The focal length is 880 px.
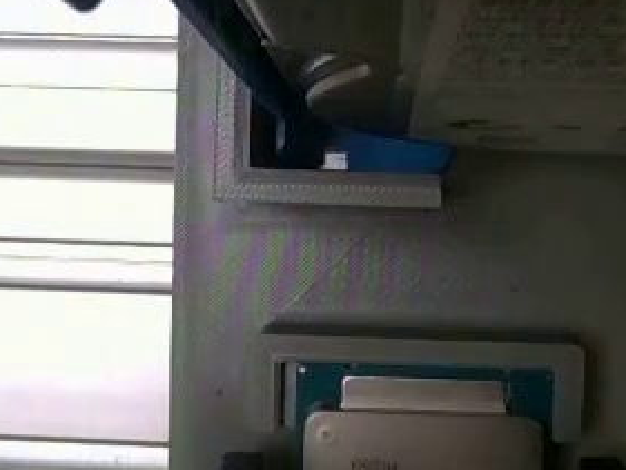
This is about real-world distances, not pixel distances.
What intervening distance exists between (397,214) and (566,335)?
0.126ft

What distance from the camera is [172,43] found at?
17.1 centimetres

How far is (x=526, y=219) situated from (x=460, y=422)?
3.9 cm

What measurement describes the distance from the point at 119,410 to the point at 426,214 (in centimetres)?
7.2

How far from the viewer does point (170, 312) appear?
16.7 cm

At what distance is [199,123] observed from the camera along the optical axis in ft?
0.54

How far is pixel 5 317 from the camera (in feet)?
0.58

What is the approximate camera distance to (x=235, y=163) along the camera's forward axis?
12.4 centimetres

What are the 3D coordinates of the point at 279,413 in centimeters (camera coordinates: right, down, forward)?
(-0.6, 3.1, 15.4)

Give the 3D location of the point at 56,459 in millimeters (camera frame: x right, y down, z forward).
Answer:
(-51, 45, 178)

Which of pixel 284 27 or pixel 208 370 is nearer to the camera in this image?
pixel 284 27

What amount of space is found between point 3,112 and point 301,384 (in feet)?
0.26

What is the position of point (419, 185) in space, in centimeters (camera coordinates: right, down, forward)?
(1.5, -0.7, 12.2)

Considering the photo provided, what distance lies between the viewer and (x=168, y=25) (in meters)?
0.17

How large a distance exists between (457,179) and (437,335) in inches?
1.14

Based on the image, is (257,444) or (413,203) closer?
(413,203)

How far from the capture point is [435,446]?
14.9 centimetres

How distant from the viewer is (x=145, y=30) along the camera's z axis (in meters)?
0.17

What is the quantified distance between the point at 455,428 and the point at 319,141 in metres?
0.06

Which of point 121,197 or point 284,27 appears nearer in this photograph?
point 284,27

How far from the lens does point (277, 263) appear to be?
163mm

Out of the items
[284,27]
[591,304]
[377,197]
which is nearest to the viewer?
[284,27]

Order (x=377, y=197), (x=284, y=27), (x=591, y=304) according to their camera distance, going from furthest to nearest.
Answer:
(x=591, y=304), (x=377, y=197), (x=284, y=27)
